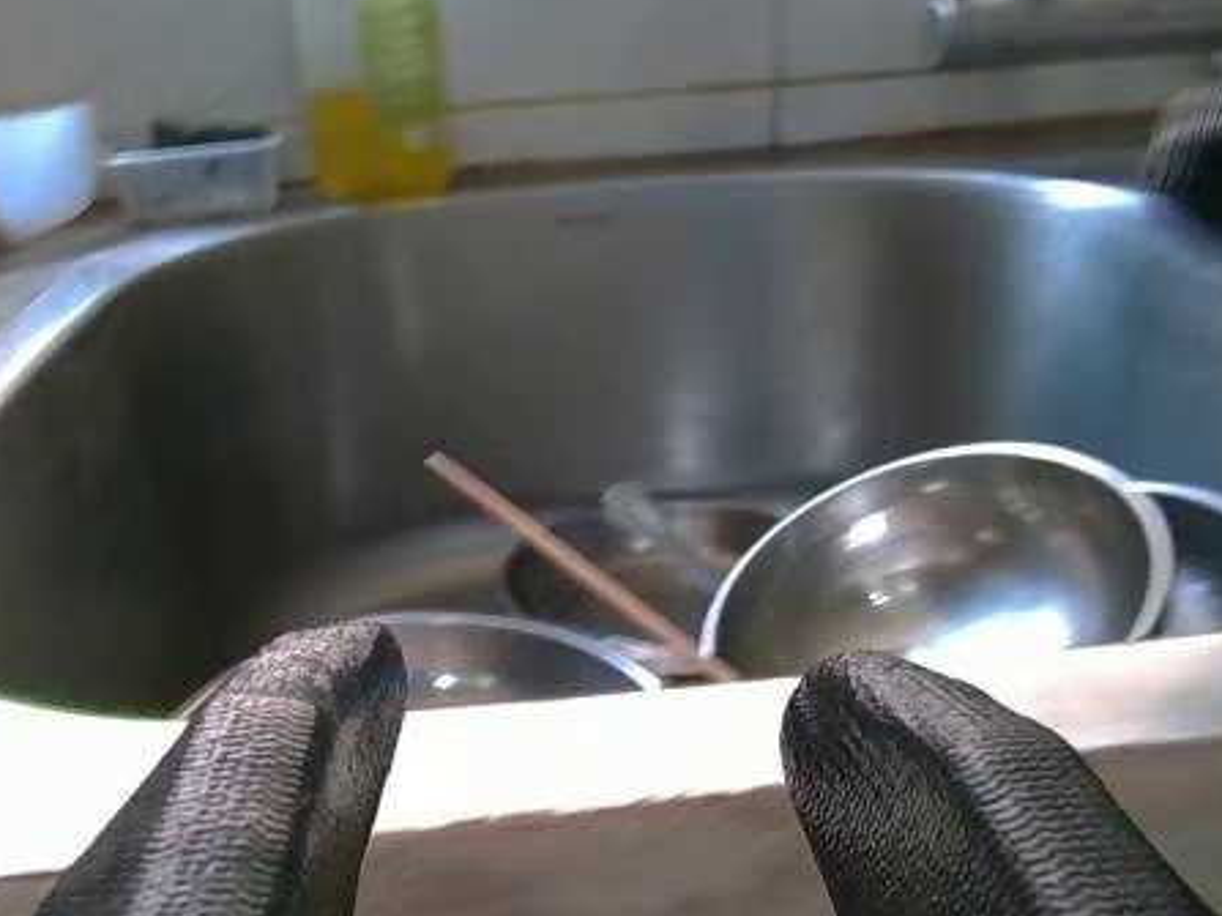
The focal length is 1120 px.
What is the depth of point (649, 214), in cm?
57.2
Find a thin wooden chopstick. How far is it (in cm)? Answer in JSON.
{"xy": [496, 501], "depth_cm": 47.3}
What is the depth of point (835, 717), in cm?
9.8
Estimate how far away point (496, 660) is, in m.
0.436
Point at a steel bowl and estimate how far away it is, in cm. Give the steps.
Pixel: (1007, 548)
Edge pixels: (719, 589), (1166, 526)
Size in the image = √((1166 − 719)² + (589 − 526)²) = 451 px
Physical size ≈ 14.5 cm
Distance = focal length × physical size / size in the image = 1120 × 14.5 / 451 = 36.0 cm
